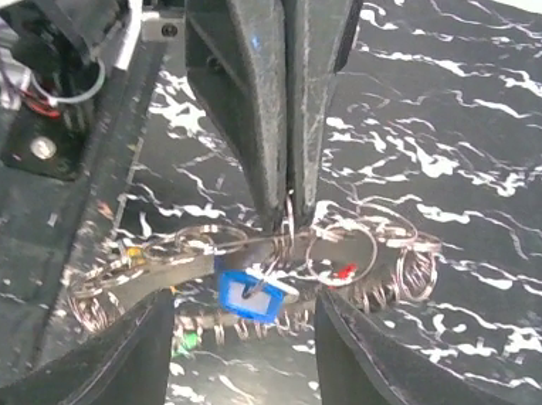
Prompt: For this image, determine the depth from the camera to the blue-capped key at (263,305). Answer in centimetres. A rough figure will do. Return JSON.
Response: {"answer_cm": 16}

